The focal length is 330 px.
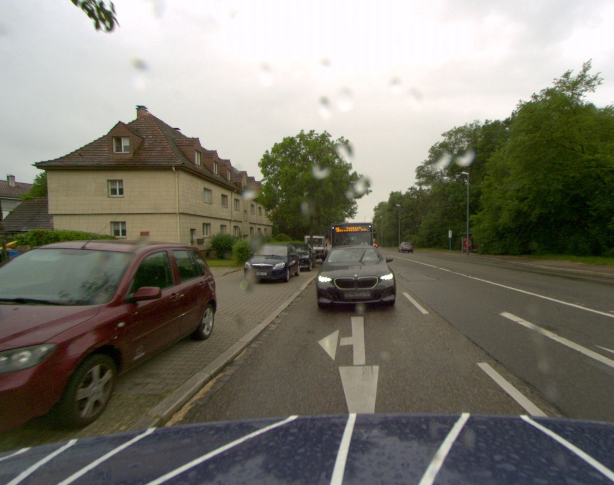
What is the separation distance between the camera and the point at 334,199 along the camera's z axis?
2142 centimetres

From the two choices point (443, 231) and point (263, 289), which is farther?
point (443, 231)

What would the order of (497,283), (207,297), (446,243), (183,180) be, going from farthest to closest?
(446,243) > (183,180) > (497,283) > (207,297)

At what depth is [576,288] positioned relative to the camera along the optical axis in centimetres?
970

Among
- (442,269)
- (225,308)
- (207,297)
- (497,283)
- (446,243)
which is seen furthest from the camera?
(446,243)

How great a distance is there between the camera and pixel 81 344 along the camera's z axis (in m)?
3.02

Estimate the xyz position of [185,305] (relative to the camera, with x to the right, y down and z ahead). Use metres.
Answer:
(-1.56, 0.83, 4.69)

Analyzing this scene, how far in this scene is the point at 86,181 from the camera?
2317 cm

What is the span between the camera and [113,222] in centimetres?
2340

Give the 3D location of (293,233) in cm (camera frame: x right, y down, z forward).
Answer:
(-151, -127, 4706)

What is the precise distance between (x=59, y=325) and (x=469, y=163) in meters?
55.5

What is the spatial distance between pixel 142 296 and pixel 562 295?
10.3 m

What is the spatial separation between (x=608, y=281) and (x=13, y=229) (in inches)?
1401

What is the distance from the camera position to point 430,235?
64.3m

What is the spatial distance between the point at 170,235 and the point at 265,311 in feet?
54.1

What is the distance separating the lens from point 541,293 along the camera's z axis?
30.0ft

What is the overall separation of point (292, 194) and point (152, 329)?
20.1m

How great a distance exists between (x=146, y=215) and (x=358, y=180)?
46.6ft

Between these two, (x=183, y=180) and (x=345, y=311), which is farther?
(x=183, y=180)

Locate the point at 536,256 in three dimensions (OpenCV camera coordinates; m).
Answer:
(20.81, 1.28, 27.48)

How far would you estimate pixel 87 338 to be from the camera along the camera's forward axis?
3107mm

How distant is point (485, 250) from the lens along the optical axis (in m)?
38.4

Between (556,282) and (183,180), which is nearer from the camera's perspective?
(556,282)
